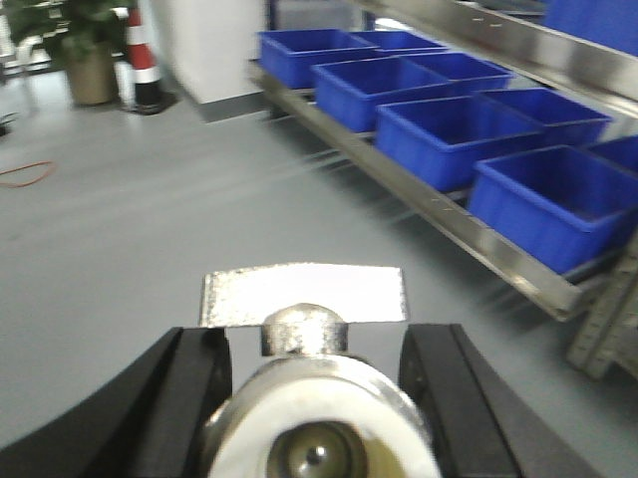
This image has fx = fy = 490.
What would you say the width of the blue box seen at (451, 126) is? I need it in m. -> 0.51
